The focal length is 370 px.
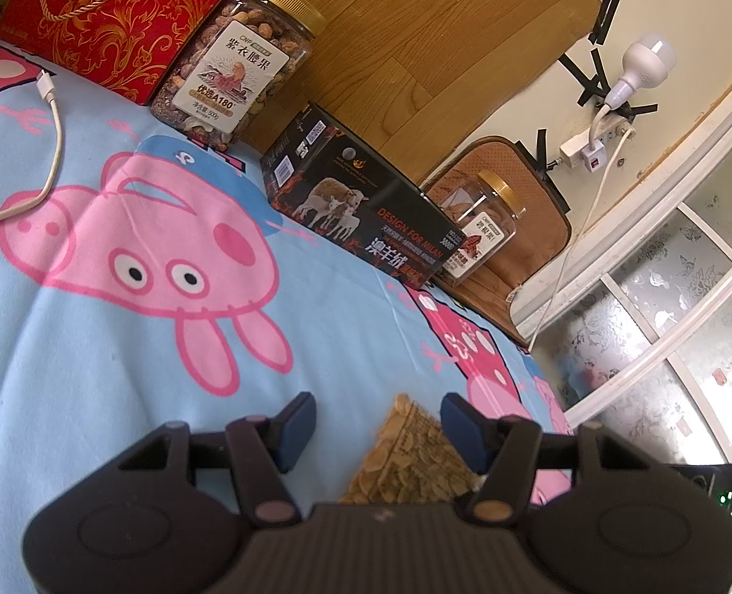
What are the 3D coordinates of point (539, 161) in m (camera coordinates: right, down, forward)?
(0.286, -0.230, 0.536)

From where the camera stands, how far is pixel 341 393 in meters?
0.180

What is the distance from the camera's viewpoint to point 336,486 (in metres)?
0.135

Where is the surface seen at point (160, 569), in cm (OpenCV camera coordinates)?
(-3.3, 4.2, 3.9)

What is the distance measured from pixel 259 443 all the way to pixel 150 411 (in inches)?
1.87

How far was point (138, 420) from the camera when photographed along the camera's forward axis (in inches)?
3.69

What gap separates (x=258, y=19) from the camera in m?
0.218

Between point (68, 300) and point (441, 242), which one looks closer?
point (68, 300)

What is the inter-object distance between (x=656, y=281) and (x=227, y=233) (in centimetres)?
77.9

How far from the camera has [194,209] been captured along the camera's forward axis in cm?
19.3

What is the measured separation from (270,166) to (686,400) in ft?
2.380

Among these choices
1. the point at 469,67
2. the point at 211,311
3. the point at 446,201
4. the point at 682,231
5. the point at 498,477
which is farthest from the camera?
the point at 682,231

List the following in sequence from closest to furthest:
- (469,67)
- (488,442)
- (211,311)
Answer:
(488,442) → (211,311) → (469,67)

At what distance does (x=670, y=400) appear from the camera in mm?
470

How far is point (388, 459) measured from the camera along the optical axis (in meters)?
0.157

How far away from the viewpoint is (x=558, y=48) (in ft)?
1.290

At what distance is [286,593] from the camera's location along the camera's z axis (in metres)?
0.039

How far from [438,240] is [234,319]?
0.244 m

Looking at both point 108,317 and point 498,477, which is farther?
point 108,317

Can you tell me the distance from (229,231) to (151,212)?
5.3 cm

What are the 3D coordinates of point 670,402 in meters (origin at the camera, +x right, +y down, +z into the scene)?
(0.541, 0.182, 0.469)

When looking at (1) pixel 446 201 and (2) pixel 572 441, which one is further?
(1) pixel 446 201

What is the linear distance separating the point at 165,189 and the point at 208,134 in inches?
4.45
